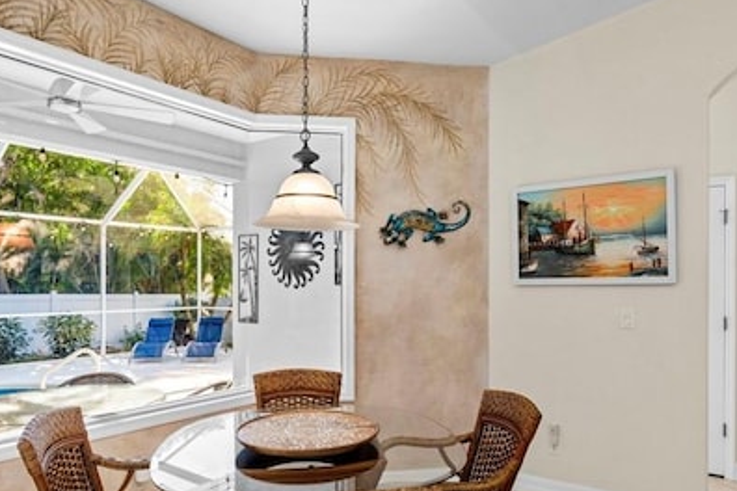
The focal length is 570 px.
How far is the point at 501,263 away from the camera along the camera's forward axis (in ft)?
13.1

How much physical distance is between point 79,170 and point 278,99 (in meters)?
1.28

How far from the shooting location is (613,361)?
3.44m

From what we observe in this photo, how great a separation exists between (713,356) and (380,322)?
2.37m

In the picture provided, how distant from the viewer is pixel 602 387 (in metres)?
3.47

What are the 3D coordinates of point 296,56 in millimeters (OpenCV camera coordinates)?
(-464, -1217, 3852)

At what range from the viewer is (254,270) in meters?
3.86

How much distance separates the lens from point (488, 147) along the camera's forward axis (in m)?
4.08

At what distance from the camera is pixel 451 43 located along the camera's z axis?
375 centimetres

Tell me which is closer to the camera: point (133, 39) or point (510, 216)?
point (133, 39)

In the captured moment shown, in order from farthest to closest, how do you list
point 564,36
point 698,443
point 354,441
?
point 564,36 > point 698,443 > point 354,441

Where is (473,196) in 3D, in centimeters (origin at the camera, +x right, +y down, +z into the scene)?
(74, -34, 405)

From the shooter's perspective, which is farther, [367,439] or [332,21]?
[332,21]

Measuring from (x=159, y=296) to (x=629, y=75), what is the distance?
3.16 m

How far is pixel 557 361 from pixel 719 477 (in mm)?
1539

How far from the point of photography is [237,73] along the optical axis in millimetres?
3684

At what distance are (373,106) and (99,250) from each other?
1.95 m

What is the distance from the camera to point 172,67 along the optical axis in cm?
331

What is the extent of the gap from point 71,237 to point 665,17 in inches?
141

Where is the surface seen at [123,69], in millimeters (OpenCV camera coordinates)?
(-1259, -896, 3051)

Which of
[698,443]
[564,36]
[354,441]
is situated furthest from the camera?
[564,36]

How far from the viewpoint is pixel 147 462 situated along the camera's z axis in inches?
88.5

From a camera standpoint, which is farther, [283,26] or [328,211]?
[283,26]
